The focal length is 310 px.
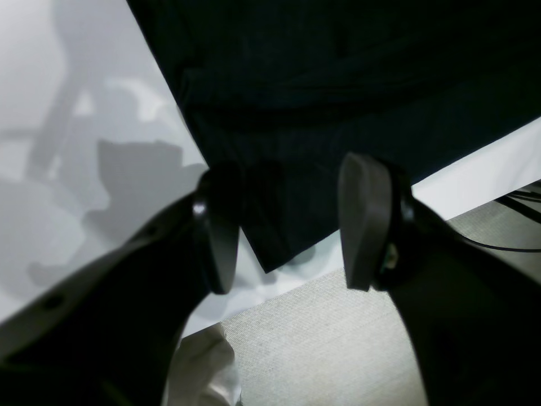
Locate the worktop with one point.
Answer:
(16, 84)

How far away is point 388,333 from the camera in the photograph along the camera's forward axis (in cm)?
108.7

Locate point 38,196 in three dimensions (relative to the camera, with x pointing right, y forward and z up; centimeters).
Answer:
(-13.4, 18.9, 0.4)

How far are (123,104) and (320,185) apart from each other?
5.25 inches

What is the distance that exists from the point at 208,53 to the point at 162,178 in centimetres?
8.0

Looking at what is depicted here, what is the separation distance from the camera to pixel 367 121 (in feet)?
0.711

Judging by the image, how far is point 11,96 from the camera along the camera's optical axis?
0.565 feet

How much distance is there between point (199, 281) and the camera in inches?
3.79

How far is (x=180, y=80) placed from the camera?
0.187 meters

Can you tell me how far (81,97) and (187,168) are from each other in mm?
67

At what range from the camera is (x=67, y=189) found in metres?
0.191

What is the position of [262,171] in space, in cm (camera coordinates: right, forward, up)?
(-0.5, 21.1, 2.1)

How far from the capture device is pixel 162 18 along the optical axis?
17.8 cm

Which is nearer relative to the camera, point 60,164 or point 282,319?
point 60,164

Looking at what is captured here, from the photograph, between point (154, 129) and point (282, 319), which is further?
point (282, 319)

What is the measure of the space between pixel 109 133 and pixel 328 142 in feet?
0.450

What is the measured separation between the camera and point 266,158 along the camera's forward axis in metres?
0.210
